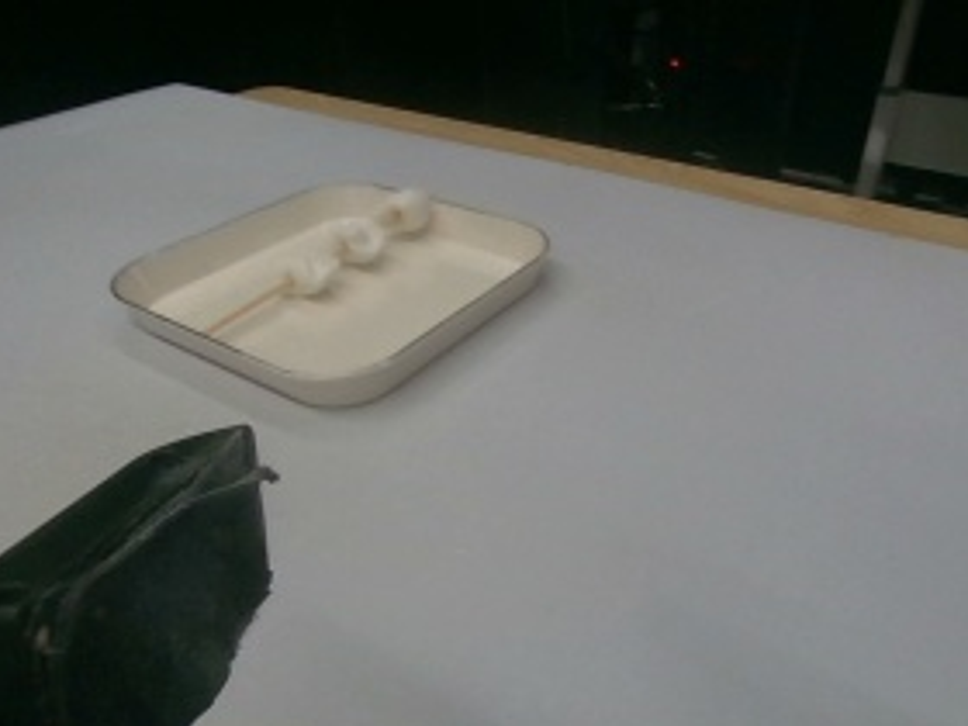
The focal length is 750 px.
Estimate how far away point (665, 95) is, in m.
1.878
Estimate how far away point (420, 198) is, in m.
0.383
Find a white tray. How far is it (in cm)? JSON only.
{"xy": [330, 347], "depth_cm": 30.2}
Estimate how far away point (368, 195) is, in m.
0.399
